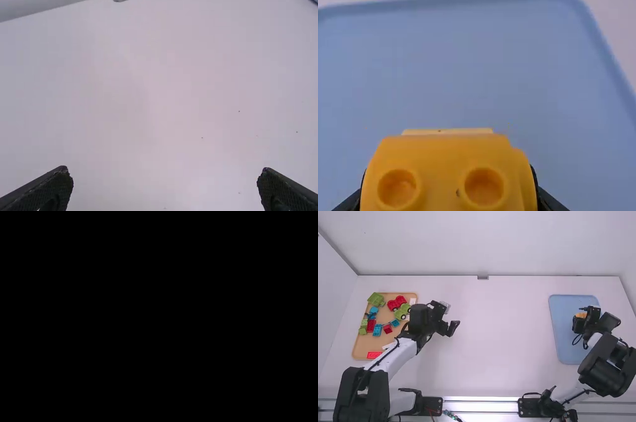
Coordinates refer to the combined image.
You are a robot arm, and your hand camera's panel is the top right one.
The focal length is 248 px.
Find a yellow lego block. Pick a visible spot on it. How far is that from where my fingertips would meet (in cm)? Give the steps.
Where the fingertips would meet: pixel (450, 201), depth ≈ 9.5 cm
Yellow lego block: pixel (441, 162), depth ≈ 7.6 cm
Ahead = object depth - fingertip depth = 7.6 - 9.5 = -1.9 cm
Right of the fingertips ≈ -0.3 cm
Down from the fingertips ≈ -1.9 cm
Straight-line distance = √(ahead² + right² + down²) = √((-1.9)² + (-0.3)² + (-1.9)²) = 2.7 cm
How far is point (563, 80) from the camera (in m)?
0.209
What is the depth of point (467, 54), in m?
0.219
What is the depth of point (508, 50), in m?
0.222
